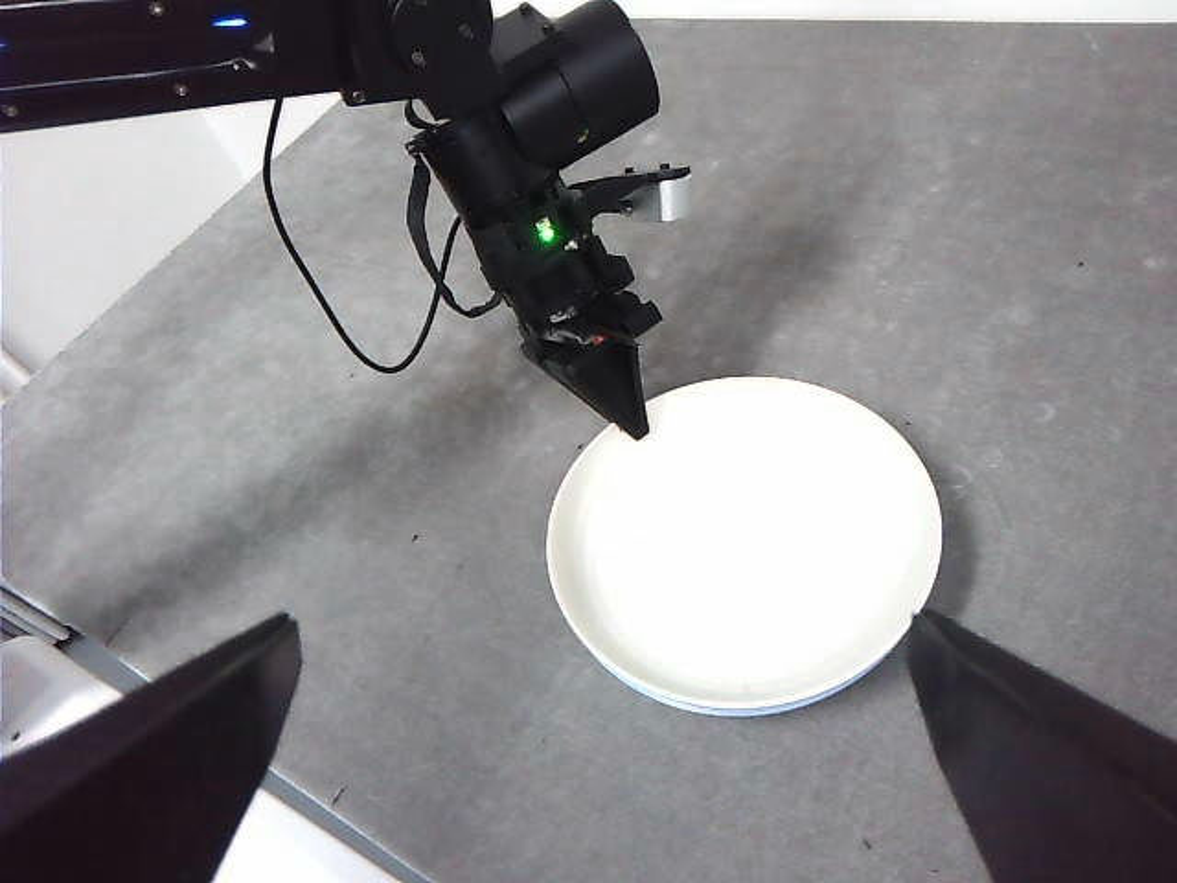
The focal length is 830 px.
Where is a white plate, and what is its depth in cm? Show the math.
Pixel: (745, 552)
Endpoints: (583, 643), (909, 447)
Apparent size = √((909 - 583)² + (643 - 447)²) = 380 px
Real size ≈ 20.1 cm
Distance from the camera = focal length · real size / apparent size = 830 · 20.1 / 380 = 43.9 cm
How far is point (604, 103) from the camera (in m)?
0.39
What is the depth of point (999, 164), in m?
0.61
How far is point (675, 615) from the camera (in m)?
0.44
